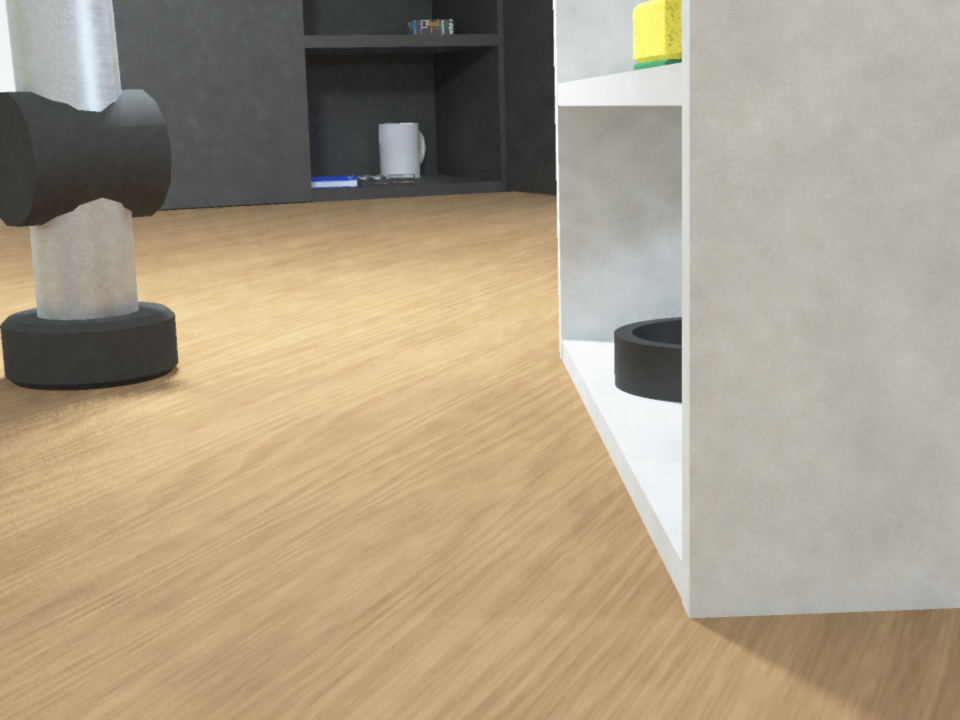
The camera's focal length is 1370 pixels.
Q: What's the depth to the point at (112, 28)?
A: 72.6 centimetres
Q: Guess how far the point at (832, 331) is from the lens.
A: 36.5 centimetres
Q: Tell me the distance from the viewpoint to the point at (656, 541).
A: 43.7 centimetres
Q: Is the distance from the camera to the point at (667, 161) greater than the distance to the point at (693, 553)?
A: yes
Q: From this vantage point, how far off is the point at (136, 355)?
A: 72.2 centimetres
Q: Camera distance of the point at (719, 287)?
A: 36.2 centimetres
